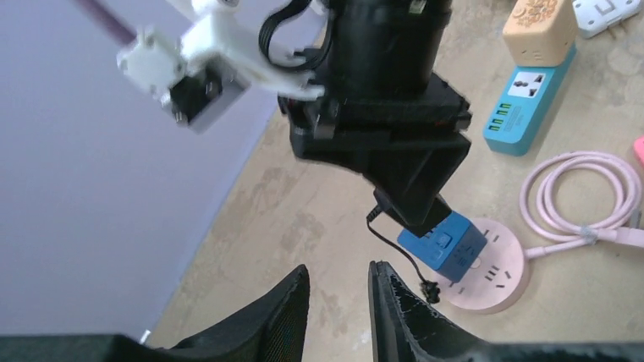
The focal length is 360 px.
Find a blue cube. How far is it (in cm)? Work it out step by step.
Pixel: (448, 249)
Endpoints: (425, 263), (461, 216)
Apparent size = √((461 − 425)² + (263 − 216)²) = 59 px
Real size ≈ 5.8 cm
Depth = focal length × real size ÷ apparent size = 360 × 5.8 ÷ 59 = 35.4 cm
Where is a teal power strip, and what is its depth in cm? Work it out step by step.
Pixel: (520, 110)
Endpoints: (506, 84), (549, 106)
Apparent size = √((549 − 506)² + (106 − 84)²) = 48 px
Real size ≈ 5.7 cm
Depth = focal length × real size ÷ apparent size = 360 × 5.7 ÷ 48 = 42.8 cm
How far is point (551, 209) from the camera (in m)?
0.38
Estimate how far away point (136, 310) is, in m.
0.73
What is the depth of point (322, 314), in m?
0.51
